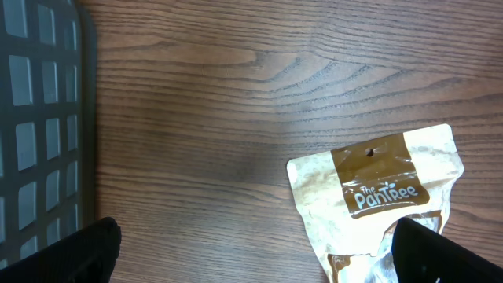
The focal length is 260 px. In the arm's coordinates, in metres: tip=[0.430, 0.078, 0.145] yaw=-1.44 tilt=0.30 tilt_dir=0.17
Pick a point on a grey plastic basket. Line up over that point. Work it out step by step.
Grey plastic basket: pixel (48, 32)
Going straight down, the gripper lands at: (253, 152)
Gap right in the image ≈ -0.126 m
Gap up in the image ≈ 0.089 m
Image right, in the arm's axes = (cos(yaw), sin(yaw)) = (cos(-1.44), sin(-1.44)) = (0.130, -0.991)
Image up, in the arm's axes = (-sin(yaw), cos(yaw)) = (0.991, 0.130)
Move = gap right × image right + gap up × image up = -0.126 × (0.130, -0.991) + 0.089 × (0.991, 0.130) = (0.072, 0.136) m
New position = tip + move = (0.430, 0.078) + (0.072, 0.136) = (0.502, 0.214) m
Distance to move = √(0.072² + 0.136²) = 0.154 m
Lined up before the move (within 0.02 m)? 0.154 ≥ 0.02, so no
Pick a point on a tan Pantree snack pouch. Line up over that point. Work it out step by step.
Tan Pantree snack pouch: pixel (381, 180)
Going straight down, the gripper lands at: (253, 152)
Gap right in the image ≈ 0.126 m
Gap up in the image ≈ -0.027 m
Image right, in the arm's axes = (cos(yaw), sin(yaw)) = (cos(-1.44), sin(-1.44)) = (0.130, -0.991)
Image up, in the arm's axes = (-sin(yaw), cos(yaw)) = (0.991, 0.130)
Move = gap right × image right + gap up × image up = 0.126 × (0.130, -0.991) + (-0.027) × (0.991, 0.130) = (-0.010, -0.128) m
New position = tip + move = (0.430, 0.078) + (-0.010, -0.128) = (0.420, -0.050) m
Distance to move = √((-0.010)² + (-0.128)²) = 0.128 m
Lined up before the move (within 0.02 m)? 0.128 ≥ 0.02, so no
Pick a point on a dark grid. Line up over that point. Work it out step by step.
Dark grid: pixel (27, 47)
Going straight down, the gripper lands at: (253, 152)
Gap right in the image ≈ -0.124 m
Gap up in the image ≈ 0.077 m
Image right, in the arm's axes = (cos(yaw), sin(yaw)) = (cos(-1.44), sin(-1.44)) = (0.130, -0.991)
Image up, in the arm's axes = (-sin(yaw), cos(yaw)) = (0.991, 0.130)
Move = gap right × image right + gap up × image up = -0.124 × (0.130, -0.991) + 0.077 × (0.991, 0.130) = (0.060, 0.133) m
New position = tip + move = (0.430, 0.078) + (0.060, 0.133) = (0.490, 0.211) m
Distance to move = √(0.060² + 0.133²) = 0.146 m
Lined up before the move (within 0.02 m)? 0.146 ≥ 0.02, so no
